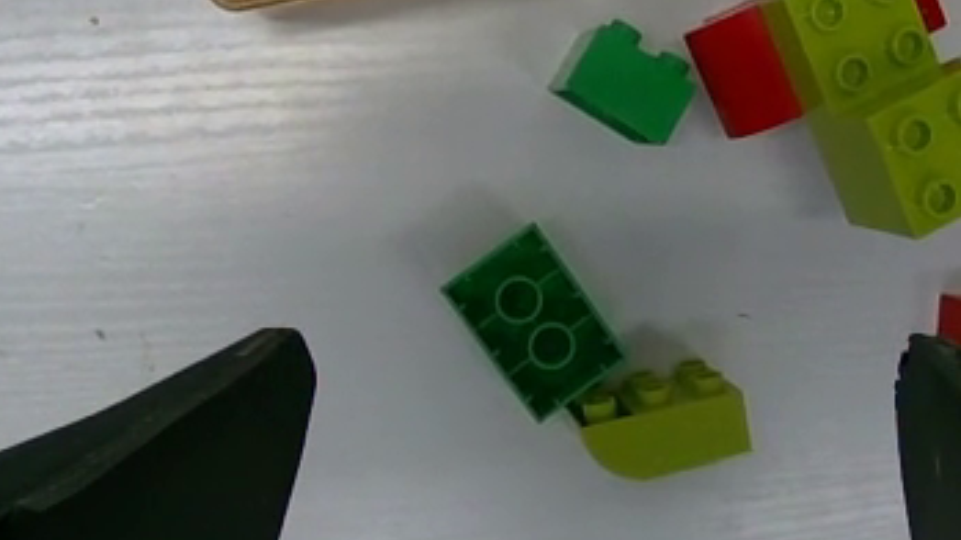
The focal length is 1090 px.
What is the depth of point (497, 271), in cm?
29.8
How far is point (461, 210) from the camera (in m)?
0.313
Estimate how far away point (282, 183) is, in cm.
30.1
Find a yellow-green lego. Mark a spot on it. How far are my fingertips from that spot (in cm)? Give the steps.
Where the fingertips would meet: at (580, 360), depth ≈ 14.9 cm
Yellow-green lego: at (653, 428), depth ≈ 30.0 cm
Forward = object depth - fingertip depth = 30.0 - 14.9 = 15.1 cm
Right of the fingertips ≈ 1.4 cm
Down from the fingertips ≈ 3.6 cm
Total distance = √(forward² + right² + down²) = √(15.1² + 1.4² + 3.6²) = 15.6 cm
